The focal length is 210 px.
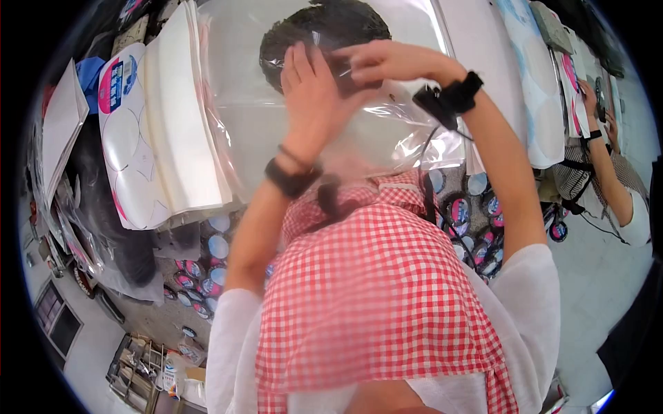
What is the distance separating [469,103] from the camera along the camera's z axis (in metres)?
0.18

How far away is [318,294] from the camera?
6.82 inches

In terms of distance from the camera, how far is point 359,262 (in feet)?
0.62

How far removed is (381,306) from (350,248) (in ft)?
0.22

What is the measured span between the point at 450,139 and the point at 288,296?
0.36m

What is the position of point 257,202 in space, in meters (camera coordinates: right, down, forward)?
(-0.109, -0.010, 0.261)

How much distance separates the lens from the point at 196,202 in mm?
368

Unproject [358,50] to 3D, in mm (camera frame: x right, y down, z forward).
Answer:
(21, -203, 213)

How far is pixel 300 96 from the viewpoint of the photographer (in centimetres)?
24.6

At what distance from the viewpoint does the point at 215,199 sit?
37.5cm

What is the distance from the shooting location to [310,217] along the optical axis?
1.078 feet

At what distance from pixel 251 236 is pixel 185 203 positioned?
24.4cm

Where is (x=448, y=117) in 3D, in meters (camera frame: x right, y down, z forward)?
(0.140, -0.122, 0.235)

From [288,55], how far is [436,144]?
28.5 cm

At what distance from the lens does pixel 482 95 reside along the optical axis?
0.566ft

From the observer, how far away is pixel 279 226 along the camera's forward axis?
274 mm

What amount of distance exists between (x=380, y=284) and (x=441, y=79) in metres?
0.22
